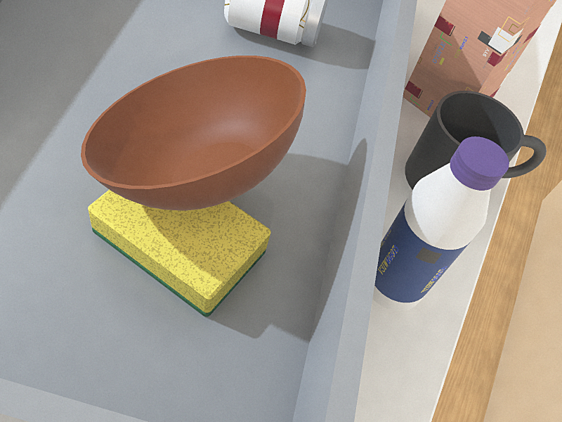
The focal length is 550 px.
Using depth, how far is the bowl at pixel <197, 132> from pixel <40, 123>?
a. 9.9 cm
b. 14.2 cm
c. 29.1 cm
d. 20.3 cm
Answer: b. 14.2 cm
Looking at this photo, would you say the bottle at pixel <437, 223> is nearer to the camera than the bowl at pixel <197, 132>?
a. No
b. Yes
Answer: b. Yes
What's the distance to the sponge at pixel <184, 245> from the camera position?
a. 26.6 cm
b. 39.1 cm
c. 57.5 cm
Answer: b. 39.1 cm
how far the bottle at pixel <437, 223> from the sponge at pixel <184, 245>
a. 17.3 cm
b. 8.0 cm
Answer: a. 17.3 cm
